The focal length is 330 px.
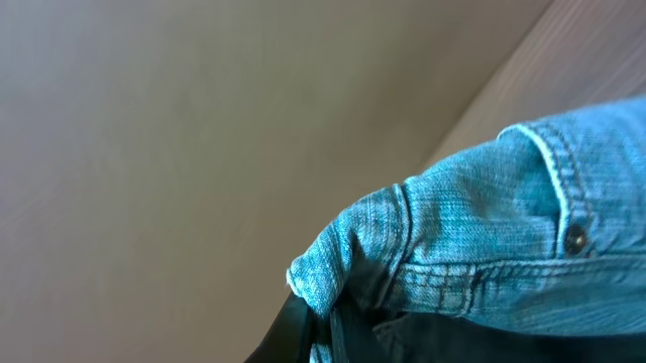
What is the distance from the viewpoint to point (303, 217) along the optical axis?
1.827 feet

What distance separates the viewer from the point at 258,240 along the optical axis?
1.788 ft

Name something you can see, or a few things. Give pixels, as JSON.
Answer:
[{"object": "denim garment", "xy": [474, 242]}]

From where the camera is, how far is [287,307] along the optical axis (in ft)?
0.247

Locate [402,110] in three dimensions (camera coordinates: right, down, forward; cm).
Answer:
(12.7, -10.8, 50.8)

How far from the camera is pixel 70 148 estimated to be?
342mm

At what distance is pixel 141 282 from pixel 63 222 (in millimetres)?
154

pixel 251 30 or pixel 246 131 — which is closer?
pixel 251 30

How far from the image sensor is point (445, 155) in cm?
56.6

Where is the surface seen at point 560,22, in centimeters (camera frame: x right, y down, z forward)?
(34.3, -22.5, 46.3)

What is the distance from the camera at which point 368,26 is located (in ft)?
1.331

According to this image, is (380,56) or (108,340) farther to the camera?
(108,340)

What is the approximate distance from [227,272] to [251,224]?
11.0cm

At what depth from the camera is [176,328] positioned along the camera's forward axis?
58.6cm

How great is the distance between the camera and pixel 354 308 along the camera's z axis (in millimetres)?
75

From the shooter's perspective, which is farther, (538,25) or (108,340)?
(108,340)

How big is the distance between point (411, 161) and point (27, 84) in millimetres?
522

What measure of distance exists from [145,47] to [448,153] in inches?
18.54
